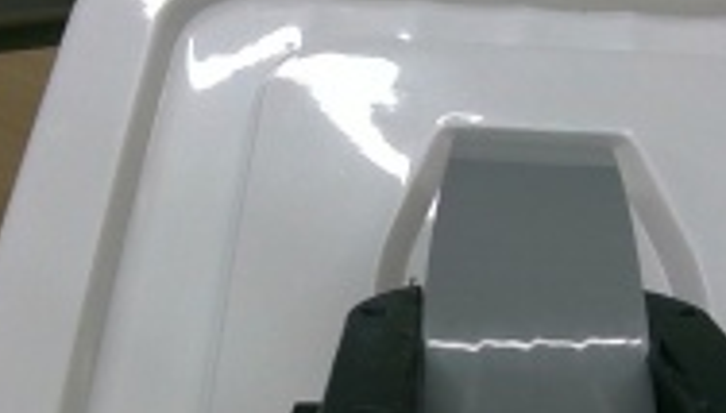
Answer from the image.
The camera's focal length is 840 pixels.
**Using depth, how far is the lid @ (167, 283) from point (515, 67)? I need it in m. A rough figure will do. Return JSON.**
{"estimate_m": 0.08}

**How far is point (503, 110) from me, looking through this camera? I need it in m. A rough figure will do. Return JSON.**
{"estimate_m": 0.15}

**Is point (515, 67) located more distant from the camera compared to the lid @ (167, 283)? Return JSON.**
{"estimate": true}

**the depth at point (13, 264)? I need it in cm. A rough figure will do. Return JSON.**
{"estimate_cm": 12}

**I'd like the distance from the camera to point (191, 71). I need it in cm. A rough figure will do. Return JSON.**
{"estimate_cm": 16}

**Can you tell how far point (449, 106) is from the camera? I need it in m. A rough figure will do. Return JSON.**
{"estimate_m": 0.16}

